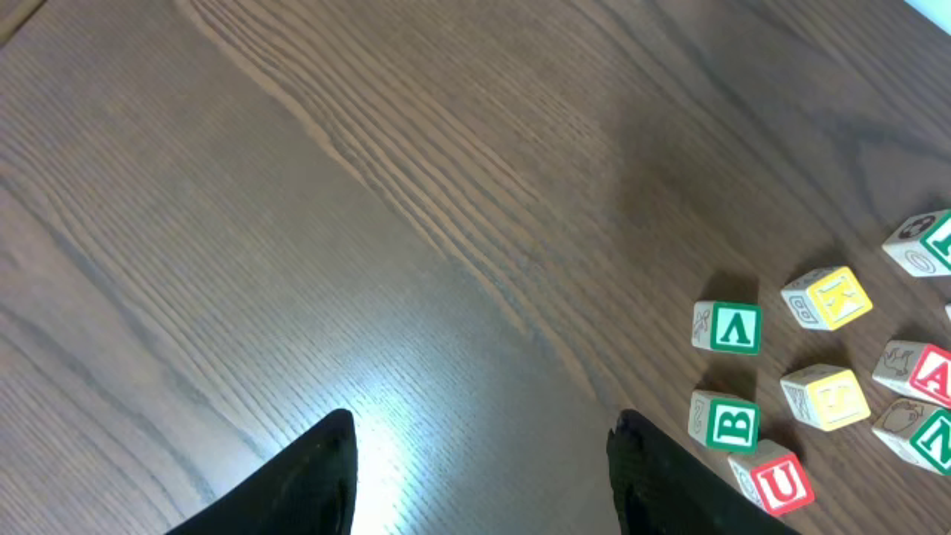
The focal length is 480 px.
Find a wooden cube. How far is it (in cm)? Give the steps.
Pixel: (913, 370)
Opposite edges: (910, 395), (924, 343)
Size in the image = sqrt((924 - 910)^2 + (395 - 343)^2) = 54 px
True size ≈ 3.2 cm
Distance = focal length * true size / size in the image = 480 * 3.2 / 54 = 28.4 cm
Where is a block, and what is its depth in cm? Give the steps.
Pixel: (724, 415)
Opposite edges: (720, 450), (727, 394)
Size in the image = sqrt((727 - 720)^2 + (450 - 394)^2) = 56 px
True size ≈ 3.4 cm
Distance = focal length * true size / size in the image = 480 * 3.4 / 56 = 29.1 cm
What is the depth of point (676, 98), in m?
0.340
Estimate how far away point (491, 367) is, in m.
0.334
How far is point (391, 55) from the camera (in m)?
0.356
